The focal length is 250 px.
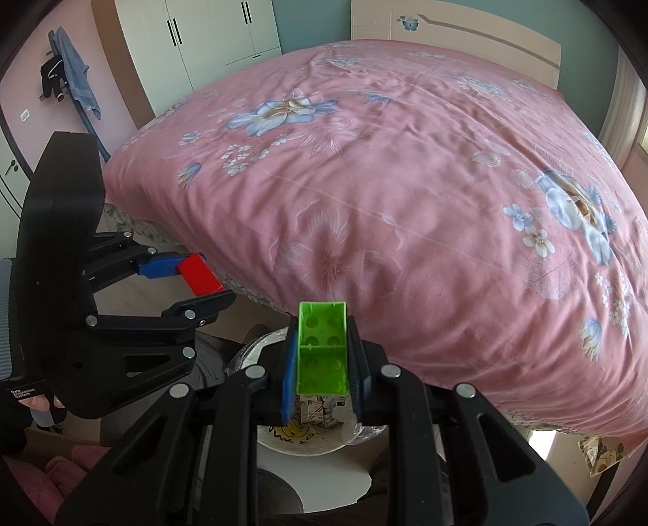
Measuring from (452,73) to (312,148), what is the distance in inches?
36.28

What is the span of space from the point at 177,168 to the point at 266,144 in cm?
16.9

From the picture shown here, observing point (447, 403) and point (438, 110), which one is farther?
point (438, 110)

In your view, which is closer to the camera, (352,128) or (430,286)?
(430,286)

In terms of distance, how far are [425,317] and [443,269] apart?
0.166 ft

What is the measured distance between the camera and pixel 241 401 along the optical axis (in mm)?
61

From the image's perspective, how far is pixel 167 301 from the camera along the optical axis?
87.7 cm

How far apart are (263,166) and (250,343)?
1.041 feet

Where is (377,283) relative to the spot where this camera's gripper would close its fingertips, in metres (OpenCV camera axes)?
(0.056, -0.018, 0.117)

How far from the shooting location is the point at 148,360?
0.310 feet

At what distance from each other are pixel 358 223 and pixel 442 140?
0.250 metres

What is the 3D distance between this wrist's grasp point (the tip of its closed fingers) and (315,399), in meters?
0.556

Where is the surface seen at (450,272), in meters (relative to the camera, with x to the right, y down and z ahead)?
(0.125, 0.008, 0.217)

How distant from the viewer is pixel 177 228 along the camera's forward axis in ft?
1.290

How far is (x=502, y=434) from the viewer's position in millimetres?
43

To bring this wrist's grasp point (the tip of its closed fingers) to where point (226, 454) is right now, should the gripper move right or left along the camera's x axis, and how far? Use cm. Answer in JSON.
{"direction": "left", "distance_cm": 2.3}

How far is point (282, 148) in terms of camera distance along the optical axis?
34.6 centimetres

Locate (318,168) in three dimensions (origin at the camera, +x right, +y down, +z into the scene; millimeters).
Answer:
(-3, -125, 304)

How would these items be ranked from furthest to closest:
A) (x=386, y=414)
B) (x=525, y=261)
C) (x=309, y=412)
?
(x=309, y=412), (x=525, y=261), (x=386, y=414)

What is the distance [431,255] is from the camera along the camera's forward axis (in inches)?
8.94

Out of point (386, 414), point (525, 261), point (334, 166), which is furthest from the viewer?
point (334, 166)

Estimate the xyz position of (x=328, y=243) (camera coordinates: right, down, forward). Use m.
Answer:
(0.007, -0.023, 0.267)

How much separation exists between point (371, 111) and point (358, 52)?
3.445 feet

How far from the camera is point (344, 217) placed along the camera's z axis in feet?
0.862

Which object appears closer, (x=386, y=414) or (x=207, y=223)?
(x=386, y=414)

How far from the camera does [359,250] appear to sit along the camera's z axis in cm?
25.2

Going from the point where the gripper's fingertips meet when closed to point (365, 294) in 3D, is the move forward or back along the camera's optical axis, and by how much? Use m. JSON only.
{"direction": "forward", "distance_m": 0.128}
